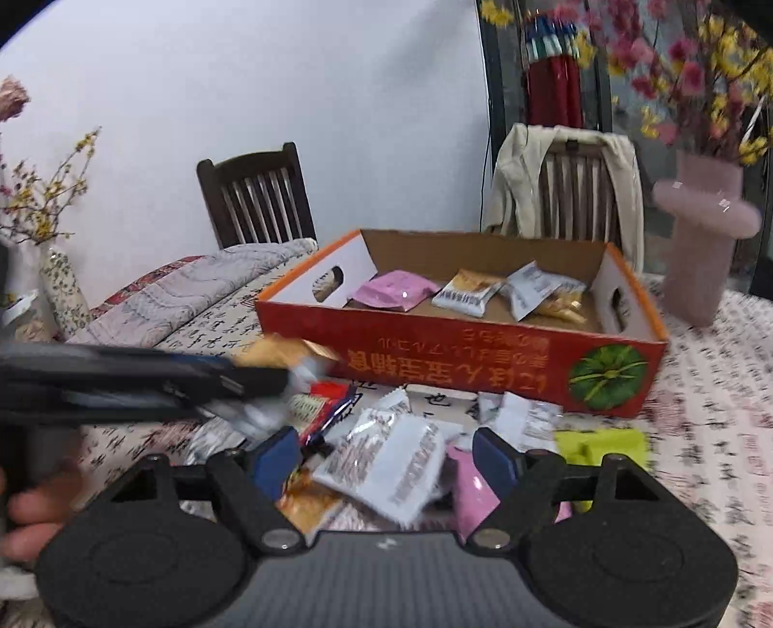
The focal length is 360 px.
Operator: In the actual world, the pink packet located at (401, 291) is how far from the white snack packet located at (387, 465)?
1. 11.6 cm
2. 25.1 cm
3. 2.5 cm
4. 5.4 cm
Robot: 2
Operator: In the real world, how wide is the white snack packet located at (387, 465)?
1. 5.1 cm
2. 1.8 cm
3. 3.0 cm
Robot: 1
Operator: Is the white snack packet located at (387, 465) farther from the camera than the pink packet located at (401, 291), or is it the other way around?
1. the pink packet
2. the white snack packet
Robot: 1
